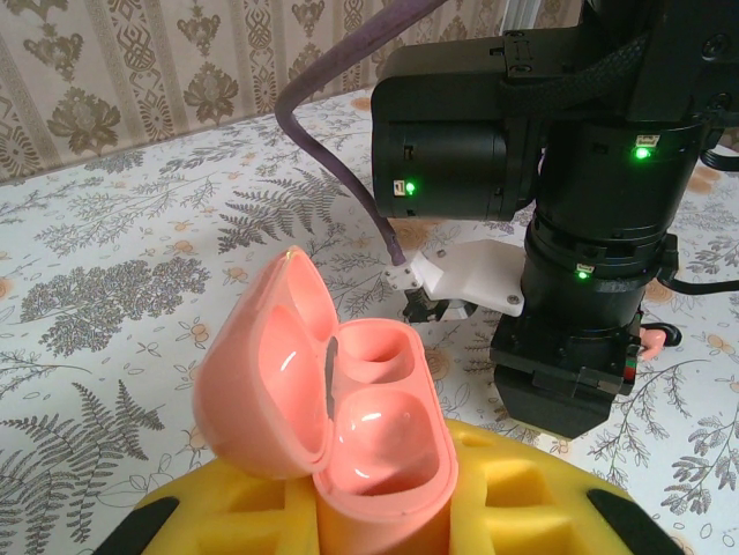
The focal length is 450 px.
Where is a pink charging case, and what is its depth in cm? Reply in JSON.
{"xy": [371, 436], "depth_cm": 7.6}
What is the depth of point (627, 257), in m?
0.188
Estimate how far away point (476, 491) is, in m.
0.061
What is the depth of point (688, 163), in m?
0.165
